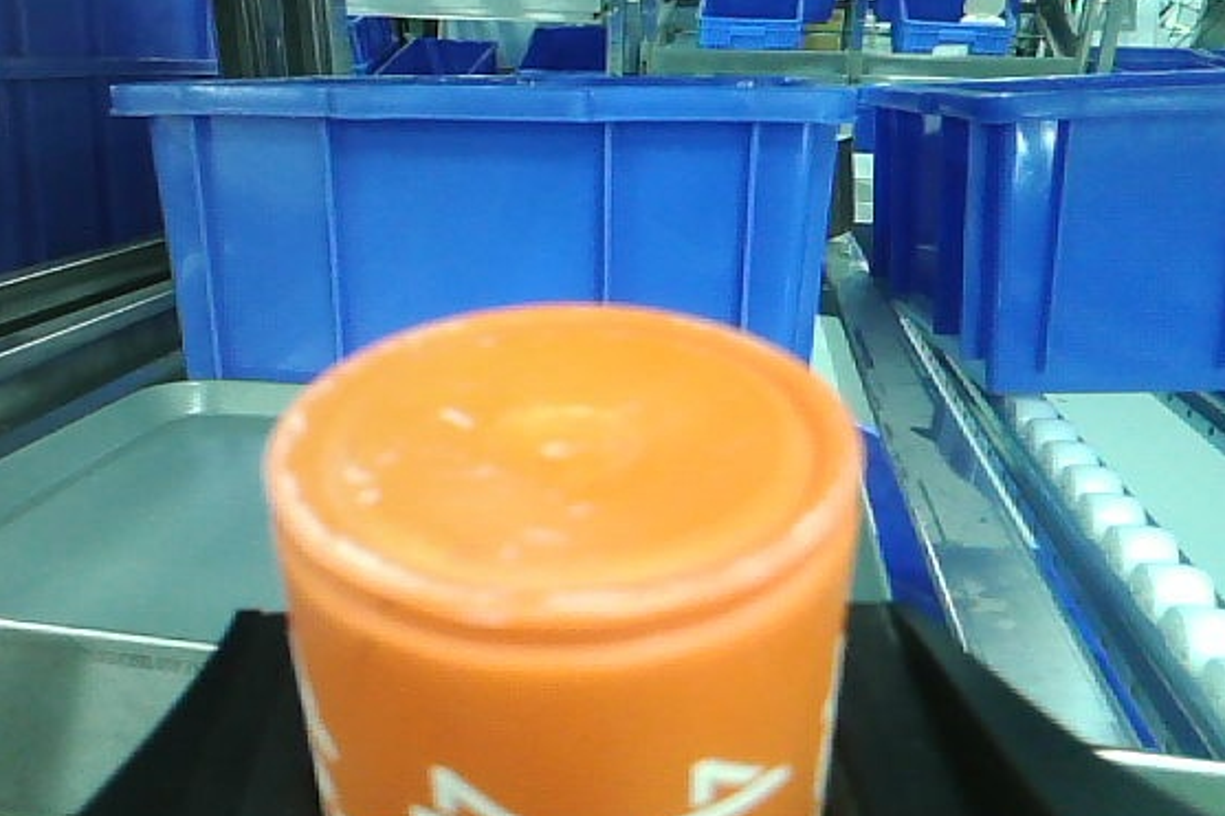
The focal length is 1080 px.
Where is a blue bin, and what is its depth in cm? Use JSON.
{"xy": [495, 221], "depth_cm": 53.7}
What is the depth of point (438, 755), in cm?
7.3
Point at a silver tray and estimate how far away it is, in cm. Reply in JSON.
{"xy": [78, 528], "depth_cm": 44.5}
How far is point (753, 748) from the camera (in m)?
0.07
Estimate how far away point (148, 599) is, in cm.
39.0
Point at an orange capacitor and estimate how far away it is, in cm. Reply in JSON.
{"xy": [564, 619], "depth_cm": 6.8}
